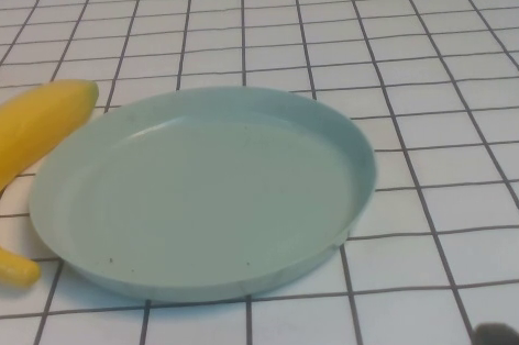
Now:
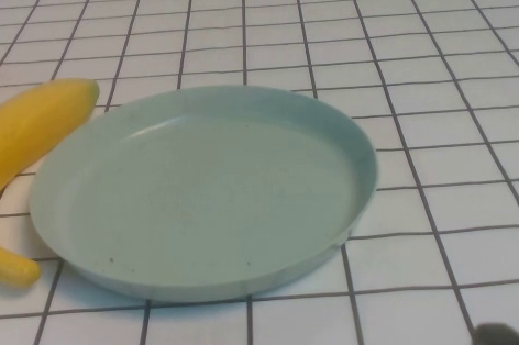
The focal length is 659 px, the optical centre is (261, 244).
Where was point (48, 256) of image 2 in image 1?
[49, 256]
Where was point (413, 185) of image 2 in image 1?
[412, 185]
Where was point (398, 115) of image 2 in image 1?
[397, 116]
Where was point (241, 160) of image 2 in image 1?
[240, 161]
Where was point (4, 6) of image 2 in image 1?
[4, 7]
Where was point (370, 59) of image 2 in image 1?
[368, 60]
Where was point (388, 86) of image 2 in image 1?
[387, 87]
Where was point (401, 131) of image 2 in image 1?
[400, 132]
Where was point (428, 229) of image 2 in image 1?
[426, 229]
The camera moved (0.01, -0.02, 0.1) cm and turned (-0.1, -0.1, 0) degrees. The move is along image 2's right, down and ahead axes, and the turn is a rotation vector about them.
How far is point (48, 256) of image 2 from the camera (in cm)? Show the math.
In image 1: (49, 256)
Lens distortion: small
Corrected for the turn = (49, 256) rotated by (0.1, 0.1, 0) degrees = (50, 255)
Disparity in x = 50 - 48 = 2 px, too small to triangulate
Depth by eye: about 33.6 cm
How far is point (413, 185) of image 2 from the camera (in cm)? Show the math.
In image 1: (412, 185)
Lens distortion: small
Corrected for the turn = (412, 185) rotated by (0.1, 0.1, 0) degrees = (413, 184)
Disparity in y = 184 - 185 = -1 px, too small to triangulate
Depth by eye: about 37.7 cm
